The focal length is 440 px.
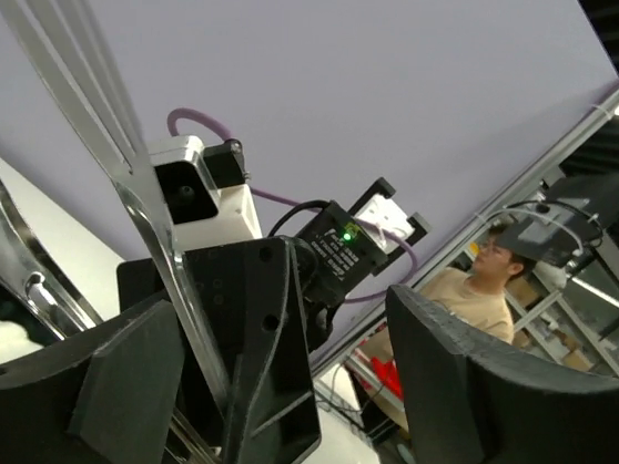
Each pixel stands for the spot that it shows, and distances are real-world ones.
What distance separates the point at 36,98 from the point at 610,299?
3.56m

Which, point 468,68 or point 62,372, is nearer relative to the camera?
point 62,372

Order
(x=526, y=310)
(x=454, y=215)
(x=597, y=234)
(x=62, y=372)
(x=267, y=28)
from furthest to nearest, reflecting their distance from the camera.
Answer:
(x=526, y=310)
(x=454, y=215)
(x=267, y=28)
(x=597, y=234)
(x=62, y=372)

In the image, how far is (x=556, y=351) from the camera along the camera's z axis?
306.9cm

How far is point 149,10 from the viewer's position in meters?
0.71

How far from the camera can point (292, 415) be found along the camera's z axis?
20.4cm

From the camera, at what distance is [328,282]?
0.29 m

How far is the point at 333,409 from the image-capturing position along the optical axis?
1.04m

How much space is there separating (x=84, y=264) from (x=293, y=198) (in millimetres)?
373

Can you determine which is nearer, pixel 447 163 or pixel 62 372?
pixel 62 372

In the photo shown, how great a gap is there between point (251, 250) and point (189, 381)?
0.224ft

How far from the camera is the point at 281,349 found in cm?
20.5

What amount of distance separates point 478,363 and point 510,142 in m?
0.83

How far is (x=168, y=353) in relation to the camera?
0.12m

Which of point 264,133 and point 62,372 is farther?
point 264,133

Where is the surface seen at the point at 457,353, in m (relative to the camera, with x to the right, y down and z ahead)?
(0.029, 0.024, 0.085)

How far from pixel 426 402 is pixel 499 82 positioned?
80.0 cm

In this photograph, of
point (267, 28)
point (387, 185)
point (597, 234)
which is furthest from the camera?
point (267, 28)

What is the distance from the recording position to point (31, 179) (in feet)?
2.55

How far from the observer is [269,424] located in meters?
0.17

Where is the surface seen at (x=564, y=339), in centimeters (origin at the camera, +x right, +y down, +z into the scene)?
(180.7, 76.4, 305.1)

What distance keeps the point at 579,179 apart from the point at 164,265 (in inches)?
34.14

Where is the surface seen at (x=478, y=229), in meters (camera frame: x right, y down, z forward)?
(0.321, -0.004, 0.826)
